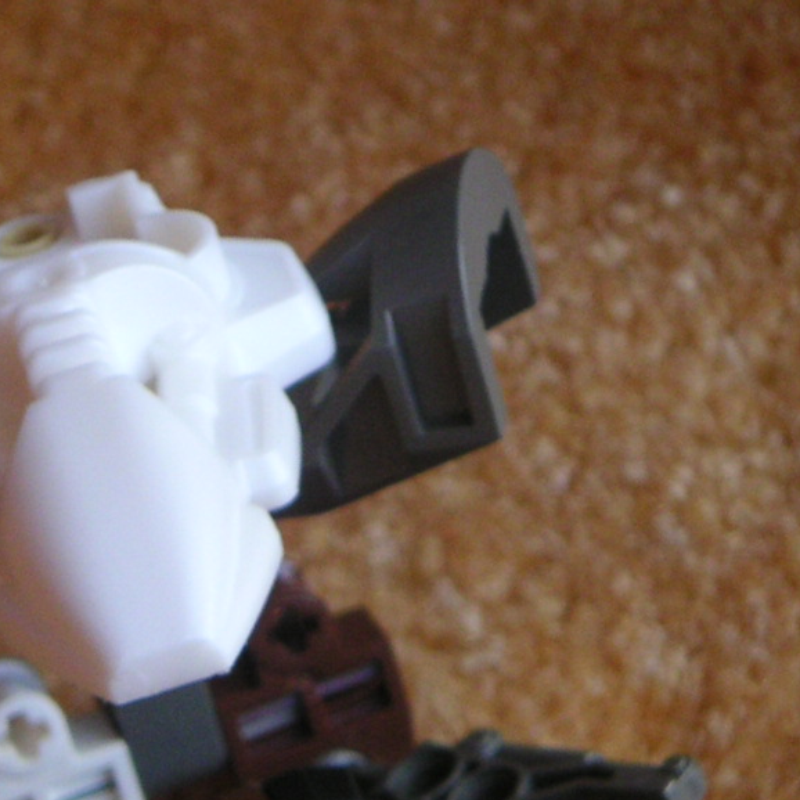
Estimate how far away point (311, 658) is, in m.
0.514
